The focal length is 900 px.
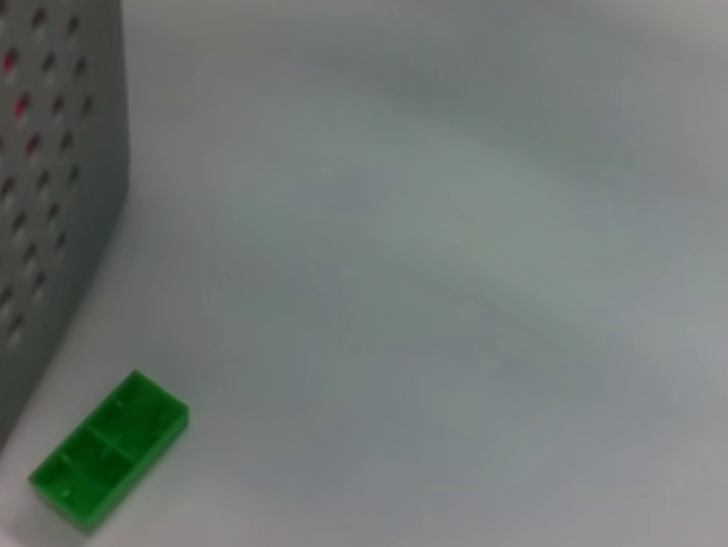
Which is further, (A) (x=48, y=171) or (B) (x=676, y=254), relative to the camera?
(B) (x=676, y=254)

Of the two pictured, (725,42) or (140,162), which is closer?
(140,162)

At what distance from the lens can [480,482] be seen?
21.1 centimetres

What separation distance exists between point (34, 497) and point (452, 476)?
92 millimetres

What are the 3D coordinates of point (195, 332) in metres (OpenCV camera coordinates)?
(-0.041, 0.014, 0.222)

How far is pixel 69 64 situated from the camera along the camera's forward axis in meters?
0.17

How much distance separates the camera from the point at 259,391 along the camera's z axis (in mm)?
216

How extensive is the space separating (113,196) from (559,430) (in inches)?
4.77

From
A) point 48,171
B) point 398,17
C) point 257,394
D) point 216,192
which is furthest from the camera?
point 398,17

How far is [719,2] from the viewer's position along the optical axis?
0.32m

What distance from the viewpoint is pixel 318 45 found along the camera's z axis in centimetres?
27.9

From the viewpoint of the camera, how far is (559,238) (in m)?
0.25

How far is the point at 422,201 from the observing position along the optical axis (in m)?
0.25

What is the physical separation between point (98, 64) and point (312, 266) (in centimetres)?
7.9

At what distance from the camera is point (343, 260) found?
9.40 inches

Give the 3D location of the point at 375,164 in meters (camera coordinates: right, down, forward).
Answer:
(0.003, -0.031, 0.257)

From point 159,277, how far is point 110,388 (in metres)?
0.03

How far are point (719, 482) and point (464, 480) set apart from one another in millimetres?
63

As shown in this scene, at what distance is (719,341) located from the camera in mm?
242

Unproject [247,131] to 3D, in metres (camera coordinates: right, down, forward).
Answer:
(-0.033, -0.040, 0.257)

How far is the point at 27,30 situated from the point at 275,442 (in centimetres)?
10.6

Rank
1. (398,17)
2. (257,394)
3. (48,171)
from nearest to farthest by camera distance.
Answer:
1. (48,171)
2. (257,394)
3. (398,17)

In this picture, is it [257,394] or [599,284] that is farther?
[599,284]
